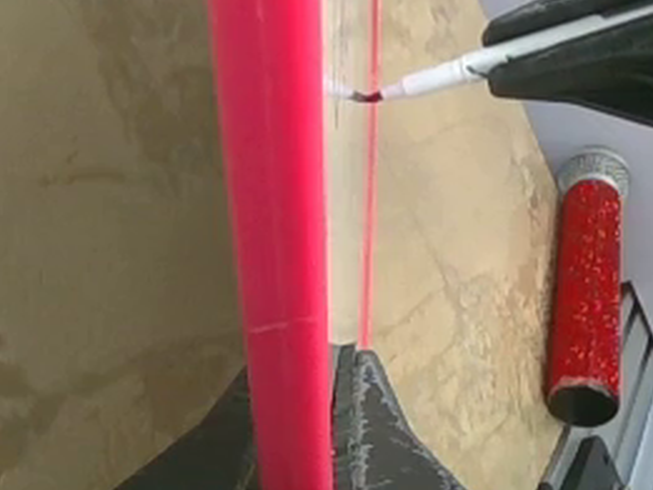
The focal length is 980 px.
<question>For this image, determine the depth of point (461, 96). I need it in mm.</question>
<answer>575 millimeters</answer>
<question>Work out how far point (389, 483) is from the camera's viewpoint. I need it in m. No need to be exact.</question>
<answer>0.09 meters</answer>
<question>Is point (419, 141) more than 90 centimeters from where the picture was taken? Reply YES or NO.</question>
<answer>NO</answer>
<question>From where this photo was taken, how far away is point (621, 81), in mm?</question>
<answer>302 millimeters</answer>
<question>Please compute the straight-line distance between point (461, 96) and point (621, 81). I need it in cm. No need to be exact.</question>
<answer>28 centimeters</answer>
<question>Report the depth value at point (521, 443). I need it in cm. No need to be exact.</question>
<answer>50 centimeters</answer>
